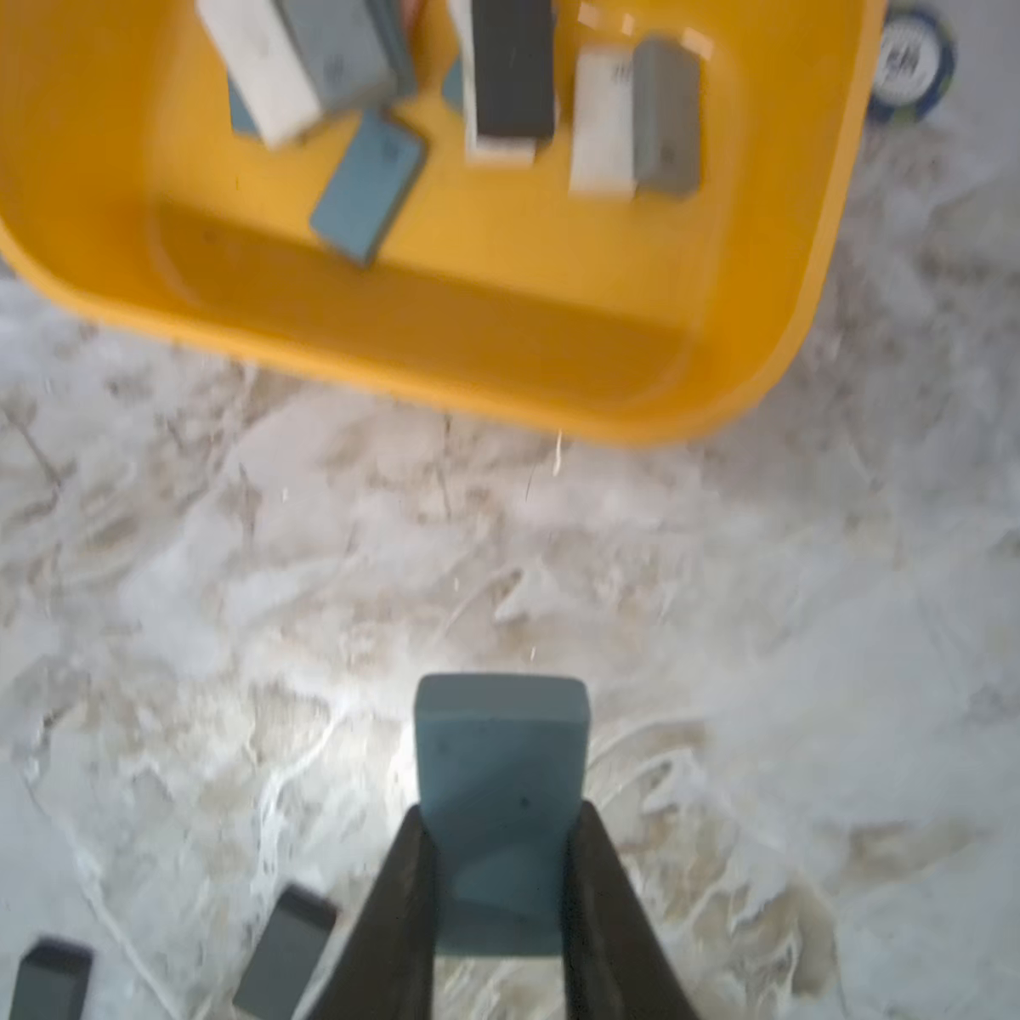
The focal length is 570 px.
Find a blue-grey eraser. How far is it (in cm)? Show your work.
Pixel: (380, 164)
Endpoints: (334, 170), (400, 205)
Apparent size = √((400 - 334)² + (205 - 170)²) = 75 px
Actual size ≈ 2.6 cm
Depth = focal length · actual size / apparent size = 570 · 2.6 / 75 = 19.8 cm
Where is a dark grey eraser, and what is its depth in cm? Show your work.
Pixel: (663, 65)
Endpoints: (633, 116), (700, 115)
Apparent size = √((700 - 633)² + (116 - 115)²) = 67 px
Actual size ≈ 2.4 cm
Depth = focal length · actual size / apparent size = 570 · 2.4 / 67 = 20.4 cm
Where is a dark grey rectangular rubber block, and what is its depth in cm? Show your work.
Pixel: (301, 922)
Endpoints: (257, 943), (313, 970)
Apparent size = √((313 - 257)² + (970 - 943)²) = 62 px
Actual size ≈ 2.4 cm
Depth = focal length · actual size / apparent size = 570 · 2.4 / 62 = 22.1 cm
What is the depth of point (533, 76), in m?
0.18
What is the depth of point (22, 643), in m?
0.23
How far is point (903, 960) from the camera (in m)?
0.23
